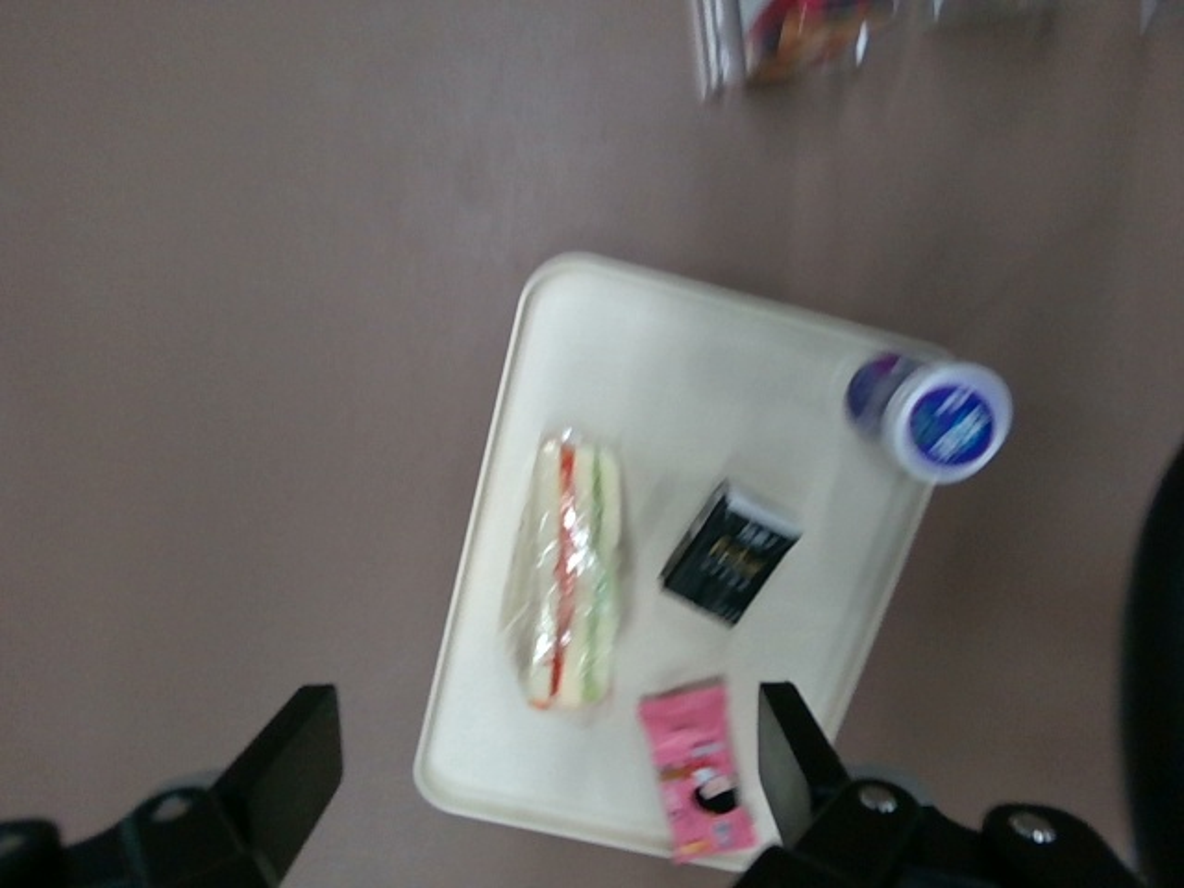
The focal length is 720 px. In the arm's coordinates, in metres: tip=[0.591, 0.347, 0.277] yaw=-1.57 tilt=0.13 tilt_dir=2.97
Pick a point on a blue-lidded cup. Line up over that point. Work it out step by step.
Blue-lidded cup: pixel (946, 420)
Spot straight below the gripper: (595, 415)
Offset right in the image ≈ 0.172 m
Offset up in the image ≈ 0.012 m
Image right, in the arm's axes = (cos(yaw), sin(yaw)) = (cos(-1.57), sin(-1.57)) = (0.001, -1.000)
Image up, in the arm's axes = (-sin(yaw), cos(yaw)) = (1.000, 0.001)
Move = offset right × image right + offset up × image up = 0.172 × (0.001, -1.000) + 0.012 × (1.000, 0.001) = (0.012, -0.172) m
New position = tip + move = (0.591, 0.347) + (0.012, -0.172) = (0.603, 0.175) m
Length of the move = √(0.012² + (-0.172)²) = 0.172 m
Lined up before moving (within 0.02 m)? 0.172 ≥ 0.02, so no
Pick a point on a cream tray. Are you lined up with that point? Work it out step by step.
Cream tray: pixel (611, 352)
Spot straight below the gripper: (595, 415)
Offset right in the image ≈ 0.010 m
Offset up in the image ≈ 0.037 m
Image right, in the arm's axes = (cos(yaw), sin(yaw)) = (cos(-1.57), sin(-1.57)) = (0.001, -1.000)
Image up, in the arm's axes = (-sin(yaw), cos(yaw)) = (1.000, 0.001)
Move = offset right × image right + offset up × image up = 0.010 × (0.001, -1.000) + 0.037 × (1.000, 0.001) = (0.037, -0.010) m
New position = tip + move = (0.591, 0.347) + (0.037, -0.010) = (0.628, 0.337) m
Length of the move = √(0.037² + (-0.010)²) = 0.038 m
Lined up (within 0.02 m)? 0.038 ≥ 0.02, so no
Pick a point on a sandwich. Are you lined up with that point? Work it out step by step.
Sandwich: pixel (572, 570)
Spot straight below the gripper: (595, 415)
Offset right in the image ≈ -0.015 m
Offset up in the image ≈ -0.091 m
Image right, in the arm's axes = (cos(yaw), sin(yaw)) = (cos(-1.57), sin(-1.57)) = (0.001, -1.000)
Image up, in the arm's axes = (-sin(yaw), cos(yaw)) = (1.000, 0.001)
Move = offset right × image right + offset up × image up = -0.015 × (0.001, -1.000) + (-0.091) × (1.000, 0.001) = (-0.091, 0.015) m
New position = tip + move = (0.591, 0.347) + (-0.091, 0.015) = (0.500, 0.362) m
Length of the move = √((-0.091)² + 0.015²) = 0.092 m
Lined up (within 0.02 m)? 0.092 ≥ 0.02, so no
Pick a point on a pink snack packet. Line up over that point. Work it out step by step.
Pink snack packet: pixel (698, 790)
Spot straight below the gripper: (595, 415)
Offset right in the image ≈ 0.063 m
Offset up in the image ≈ -0.253 m
Image right, in the arm's axes = (cos(yaw), sin(yaw)) = (cos(-1.57), sin(-1.57)) = (0.001, -1.000)
Image up, in the arm's axes = (-sin(yaw), cos(yaw)) = (1.000, 0.001)
Move = offset right × image right + offset up × image up = 0.063 × (0.001, -1.000) + (-0.253) × (1.000, 0.001) = (-0.253, -0.063) m
New position = tip + move = (0.591, 0.347) + (-0.253, -0.063) = (0.338, 0.284) m
Length of the move = √((-0.253)² + (-0.063)²) = 0.261 m
Lined up before moving (within 0.02 m)? 0.261 ≥ 0.02, so no
